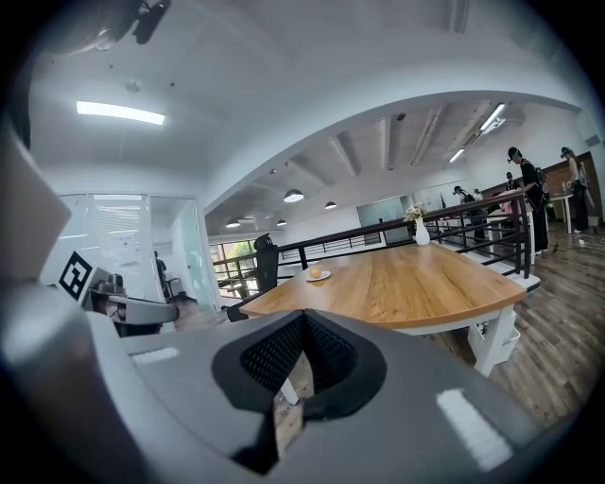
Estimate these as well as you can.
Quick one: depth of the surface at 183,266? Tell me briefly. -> Measured from the camera, the surface at 183,266 is 3.48 m away.
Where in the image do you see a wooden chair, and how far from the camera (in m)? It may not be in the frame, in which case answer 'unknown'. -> unknown
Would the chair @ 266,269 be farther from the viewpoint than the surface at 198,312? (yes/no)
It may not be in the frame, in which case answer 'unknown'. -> No.
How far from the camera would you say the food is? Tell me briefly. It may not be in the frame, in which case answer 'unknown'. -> The distance from the camera to the food is 0.80 m.
